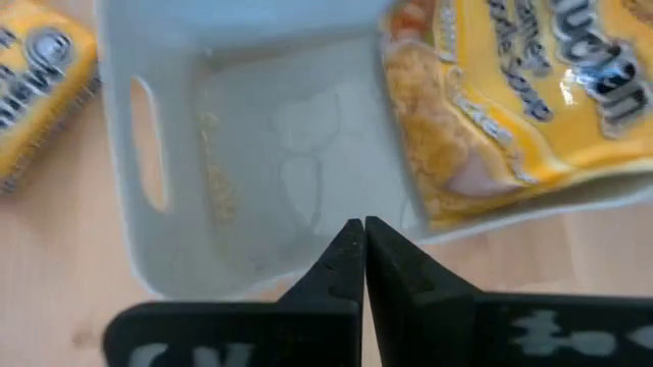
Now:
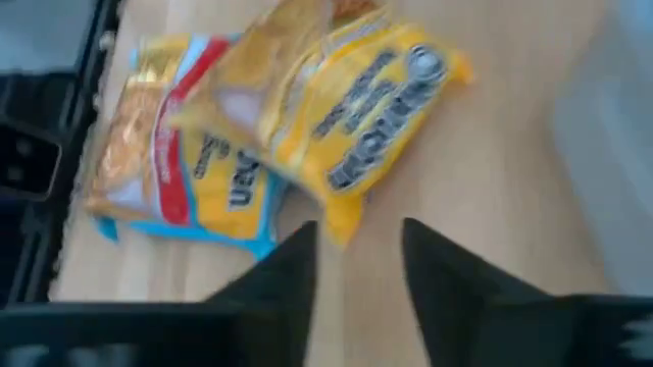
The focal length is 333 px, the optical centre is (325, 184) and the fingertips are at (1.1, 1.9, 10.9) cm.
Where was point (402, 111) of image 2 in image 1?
[23, 94]
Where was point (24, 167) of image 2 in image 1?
out of view
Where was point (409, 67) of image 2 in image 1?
[30, 52]
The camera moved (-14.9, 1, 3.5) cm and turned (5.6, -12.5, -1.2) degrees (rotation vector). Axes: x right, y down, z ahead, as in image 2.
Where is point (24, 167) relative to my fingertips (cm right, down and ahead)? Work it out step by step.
Match in image 1: out of view, so can't triangulate
Estimated depth ~ 20.6 cm
Right of the camera ~ -18.9 cm
Down from the camera ~ -1.0 cm
From the fingertips = (right, down, depth) - fingertips = (-18.9, -1.0, 20.6) - (1.1, 1.9, 10.9) = (-20.0, -2.9, 9.7) cm
Is that point where the fingertips would close? no
